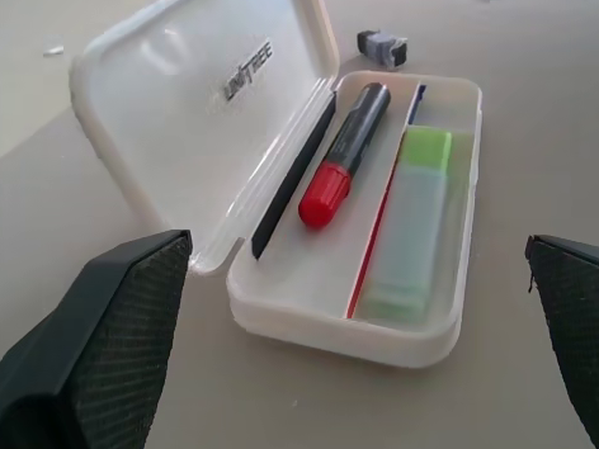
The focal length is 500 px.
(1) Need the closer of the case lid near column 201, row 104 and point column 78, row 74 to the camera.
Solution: point column 78, row 74
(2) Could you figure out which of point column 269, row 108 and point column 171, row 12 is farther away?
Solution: point column 269, row 108
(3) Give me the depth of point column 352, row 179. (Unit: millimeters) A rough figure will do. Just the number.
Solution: 240
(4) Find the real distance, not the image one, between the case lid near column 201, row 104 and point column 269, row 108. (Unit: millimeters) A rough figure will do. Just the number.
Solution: 57
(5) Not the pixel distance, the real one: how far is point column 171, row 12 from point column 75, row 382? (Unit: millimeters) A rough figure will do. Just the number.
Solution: 151
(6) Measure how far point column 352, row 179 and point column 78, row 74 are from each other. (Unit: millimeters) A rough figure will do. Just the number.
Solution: 134
